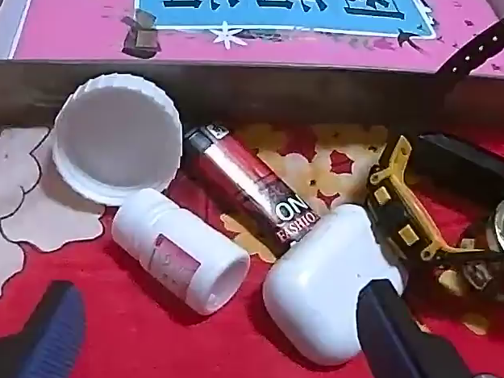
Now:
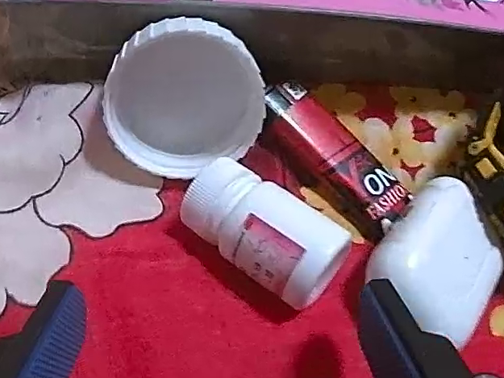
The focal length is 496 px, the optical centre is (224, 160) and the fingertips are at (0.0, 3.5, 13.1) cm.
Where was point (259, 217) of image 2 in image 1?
[167, 237]
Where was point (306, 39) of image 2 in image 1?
[237, 86]
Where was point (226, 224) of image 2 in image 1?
[143, 242]
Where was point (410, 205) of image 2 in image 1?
[310, 229]
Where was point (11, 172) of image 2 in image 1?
out of view
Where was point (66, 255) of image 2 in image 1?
[20, 264]
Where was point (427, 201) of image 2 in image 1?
[323, 226]
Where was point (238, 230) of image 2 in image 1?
[151, 247]
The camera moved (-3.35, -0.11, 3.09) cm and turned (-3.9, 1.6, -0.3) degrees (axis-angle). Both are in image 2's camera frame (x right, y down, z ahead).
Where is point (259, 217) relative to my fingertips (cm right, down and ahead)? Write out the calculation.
Same point in image 1: (167, 237)
Lens distortion: small
With the camera's turn undone = (167, 237) rotated by (3.9, -1.6, 0.3) degrees = (153, 203)
Disparity in x = 153 − 259 = -106 px
Pixels from centre = 153 − 224 = -71 px
Depth = (focal length × move right − pixels from centre × move ahead) / disparity = (496 × (-3.35) − (-71) × 3.09) / (-106) = (-1661.6 − (-219.39)) / (-106) = -1442.21 / (-106) = 13.6 cm
Right of the camera = (x − centre x) × depth / focal length = (259 − 224) × 13.6 / 496 = 1.0 cm
Down from the camera = (y − centre y) × depth / focal length = (217 − 160) × 13.6 / 496 = 1.6 cm
Offset = (right, down, depth) − fingertips = (1.0, 1.6, 13.6) − (0.0, 3.5, 13.1) = (1.0, -1.9, 0.5) cm
Between the fingers? maybe
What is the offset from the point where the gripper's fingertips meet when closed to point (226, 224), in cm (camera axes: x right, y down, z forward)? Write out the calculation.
Same point in image 1: (143, 242)
Lens distortion: small
With the camera's turn undone = (143, 242) rotated by (3.9, -1.6, 0.3) degrees = (129, 208)
Disparity in x = 129 − 226 = -97 px
Pixels from centre = 129 − 224 = -95 px
Depth = (focal length × move right − pixels from centre × move ahead) / disparity = (496 × (-3.35) − (-95) × 3.09) / (-97) = (-1661.6 − (-293.55)) / (-97) = -1368.05 / (-97) = 14.1 cm
Right of the camera = (x − centre x) × depth / focal length = (226 − 224) × 14.1 / 496 = 0.1 cm
Down from the camera = (y − centre y) × depth / focal length = (224 − 160) × 14.1 / 496 = 1.8 cm
Offset = (right, down, depth) − fingertips = (0.1, 1.8, 14.1) − (0.0, 3.5, 13.1) = (0.1, -1.7, 1.0) cm
Between the fingers? maybe
